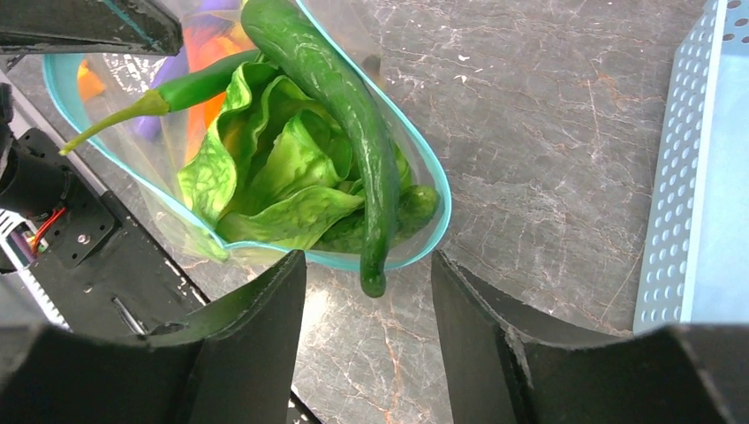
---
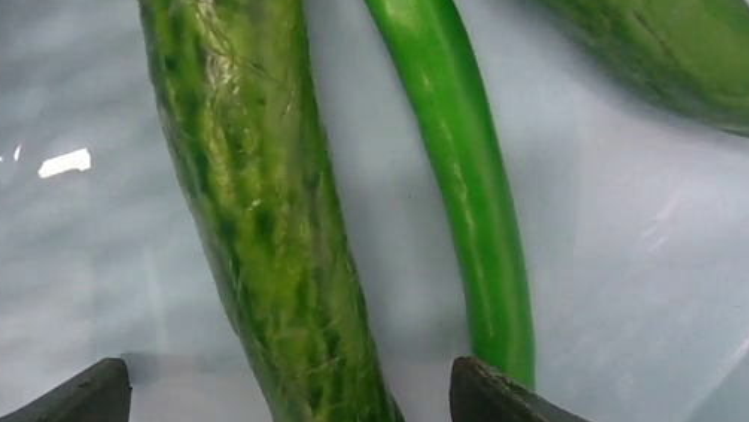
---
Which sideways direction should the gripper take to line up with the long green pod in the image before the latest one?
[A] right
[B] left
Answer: [B]
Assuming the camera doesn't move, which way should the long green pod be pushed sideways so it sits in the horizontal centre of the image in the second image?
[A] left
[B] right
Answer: [A]
